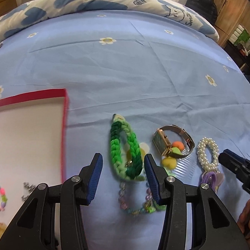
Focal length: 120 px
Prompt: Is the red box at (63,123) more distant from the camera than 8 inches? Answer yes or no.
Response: no

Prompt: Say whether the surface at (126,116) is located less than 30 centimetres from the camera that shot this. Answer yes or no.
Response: yes

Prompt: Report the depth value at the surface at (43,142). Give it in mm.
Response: 137 millimetres

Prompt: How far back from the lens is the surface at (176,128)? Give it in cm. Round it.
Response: 18 centimetres

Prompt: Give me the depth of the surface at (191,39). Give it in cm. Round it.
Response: 44 centimetres

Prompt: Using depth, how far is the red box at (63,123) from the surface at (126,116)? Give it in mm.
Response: 89 millimetres

